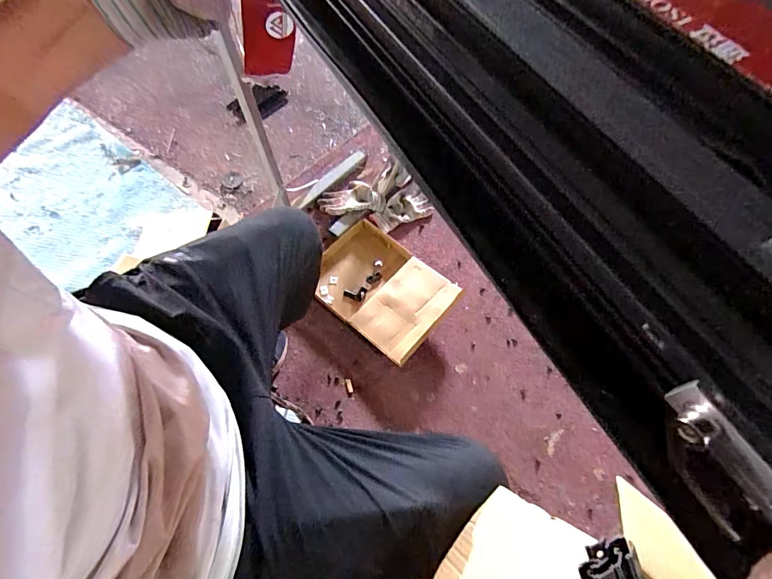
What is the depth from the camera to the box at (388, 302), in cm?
109.1
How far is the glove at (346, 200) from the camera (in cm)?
124.3
